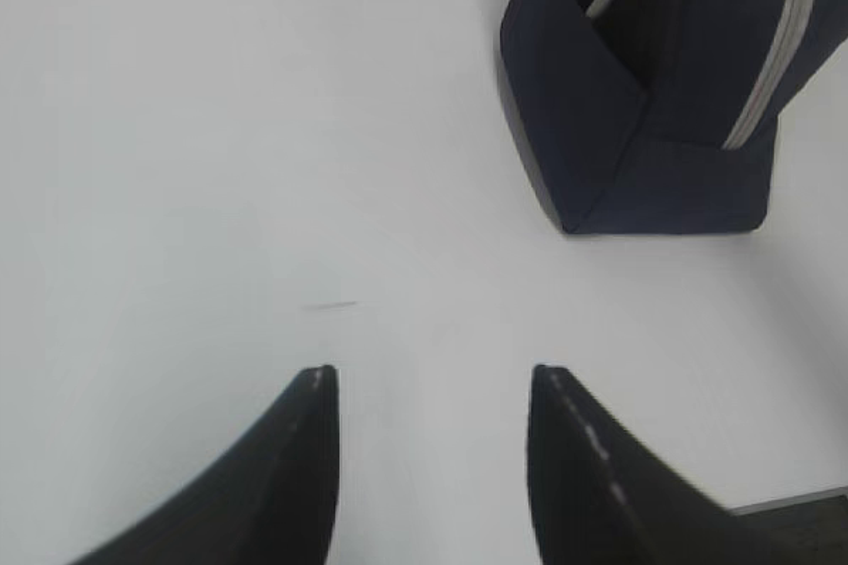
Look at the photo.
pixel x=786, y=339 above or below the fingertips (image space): above
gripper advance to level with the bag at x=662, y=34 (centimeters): 27.4
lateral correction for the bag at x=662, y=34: right
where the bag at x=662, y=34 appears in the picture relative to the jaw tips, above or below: above
